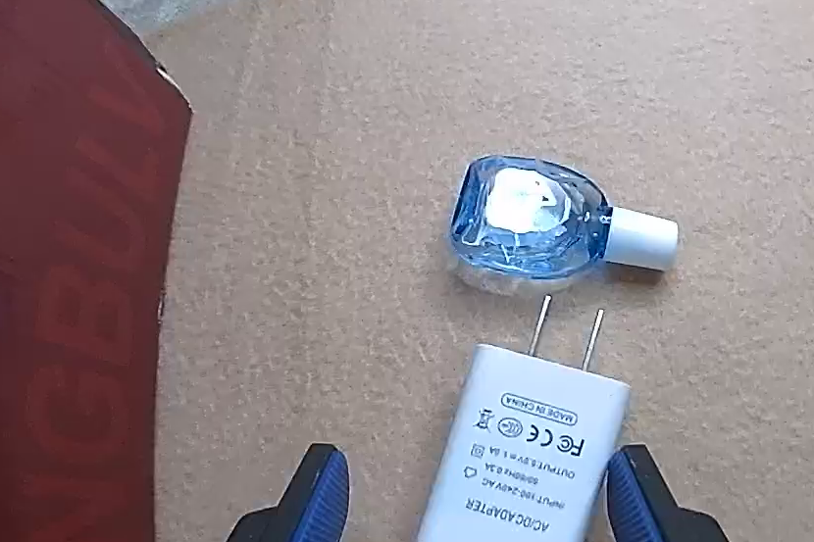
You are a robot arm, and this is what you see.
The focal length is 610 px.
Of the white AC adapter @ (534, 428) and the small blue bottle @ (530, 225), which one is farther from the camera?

the small blue bottle

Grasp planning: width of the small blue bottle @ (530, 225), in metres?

0.030 metres

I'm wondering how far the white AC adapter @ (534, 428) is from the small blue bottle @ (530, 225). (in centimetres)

5.0 centimetres

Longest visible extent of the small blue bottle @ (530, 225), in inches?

2.2 inches

